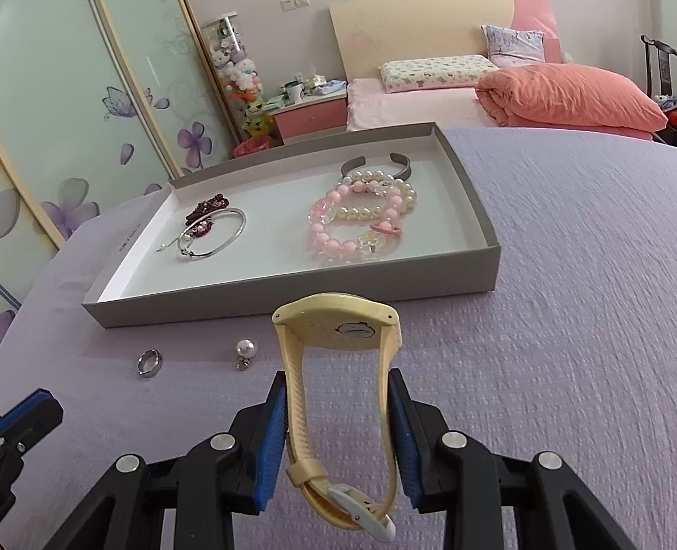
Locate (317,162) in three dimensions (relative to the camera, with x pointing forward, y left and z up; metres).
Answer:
(0.337, 0.022, 0.122)

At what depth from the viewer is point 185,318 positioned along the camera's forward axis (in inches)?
8.52

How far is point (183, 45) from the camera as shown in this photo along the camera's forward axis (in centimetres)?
149.9

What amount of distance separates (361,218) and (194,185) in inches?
9.33

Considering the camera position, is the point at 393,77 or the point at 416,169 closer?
the point at 416,169

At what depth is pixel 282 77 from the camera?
1.878 metres

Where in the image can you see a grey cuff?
(377,164)

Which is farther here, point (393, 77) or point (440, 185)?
point (393, 77)

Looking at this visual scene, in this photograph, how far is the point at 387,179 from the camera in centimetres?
26.5

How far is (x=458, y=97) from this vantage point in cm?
129.5

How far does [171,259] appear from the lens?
0.288m

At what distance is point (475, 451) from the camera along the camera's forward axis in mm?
66

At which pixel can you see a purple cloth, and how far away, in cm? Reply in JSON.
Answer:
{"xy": [603, 351], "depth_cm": 13.1}

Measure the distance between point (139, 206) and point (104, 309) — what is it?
281 mm

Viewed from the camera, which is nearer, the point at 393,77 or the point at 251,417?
the point at 251,417

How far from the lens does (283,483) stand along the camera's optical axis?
5.08 inches

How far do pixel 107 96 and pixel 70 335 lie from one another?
1.361 metres

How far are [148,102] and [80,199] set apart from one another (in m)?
0.671

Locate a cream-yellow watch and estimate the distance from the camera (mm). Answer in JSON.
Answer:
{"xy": [340, 325], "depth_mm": 113}

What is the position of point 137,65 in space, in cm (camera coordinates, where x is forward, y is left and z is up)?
(114.2, 99.3, 107.2)
